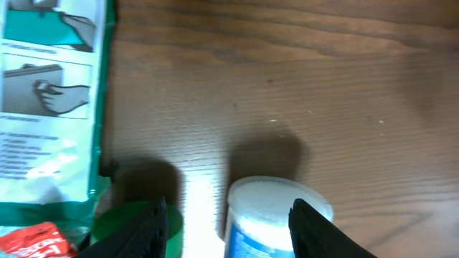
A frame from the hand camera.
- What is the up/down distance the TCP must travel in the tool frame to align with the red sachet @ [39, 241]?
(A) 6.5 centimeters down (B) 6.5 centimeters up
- A
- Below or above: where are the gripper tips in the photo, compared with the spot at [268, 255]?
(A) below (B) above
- B
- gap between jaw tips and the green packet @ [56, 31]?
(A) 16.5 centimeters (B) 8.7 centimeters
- A
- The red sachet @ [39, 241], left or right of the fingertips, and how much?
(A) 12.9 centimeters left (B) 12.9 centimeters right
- A
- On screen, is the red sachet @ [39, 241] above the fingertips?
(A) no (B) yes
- A
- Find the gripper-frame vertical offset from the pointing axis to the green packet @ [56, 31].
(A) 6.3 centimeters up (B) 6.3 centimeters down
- A
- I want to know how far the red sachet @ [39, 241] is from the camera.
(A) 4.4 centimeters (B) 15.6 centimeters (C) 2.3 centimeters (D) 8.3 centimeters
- B
